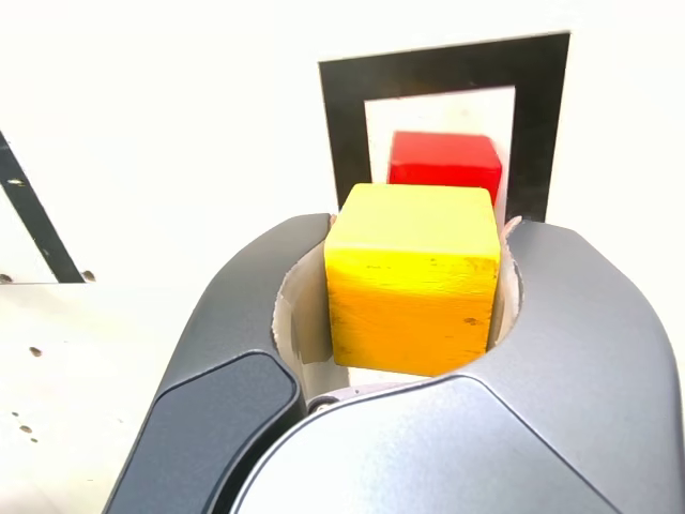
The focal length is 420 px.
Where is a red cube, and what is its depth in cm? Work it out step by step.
Position in the image: (424, 157)
Edges: (392, 150), (501, 172)
Apparent span = √((501 - 392)² + (172 - 150)²) = 111 px
Physical span ≈ 4.3 cm
Distance = focal length × physical span / apparent span = 420 × 4.3 / 111 = 16.3 cm
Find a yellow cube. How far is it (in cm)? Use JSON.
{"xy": [412, 251], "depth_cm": 9.2}
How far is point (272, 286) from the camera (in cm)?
8.8
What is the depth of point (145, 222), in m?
0.231
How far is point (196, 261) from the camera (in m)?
0.241
